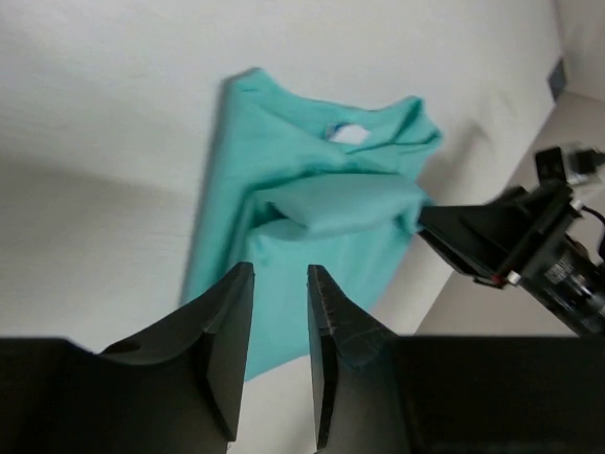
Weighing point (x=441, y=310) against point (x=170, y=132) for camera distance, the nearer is point (x=170, y=132).
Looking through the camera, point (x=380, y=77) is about 291 mm away.
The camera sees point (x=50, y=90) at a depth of 152 mm.
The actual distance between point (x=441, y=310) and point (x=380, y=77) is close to 527 mm.
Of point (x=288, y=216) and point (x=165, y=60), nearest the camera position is point (x=165, y=60).
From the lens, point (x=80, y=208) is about 185 mm away.
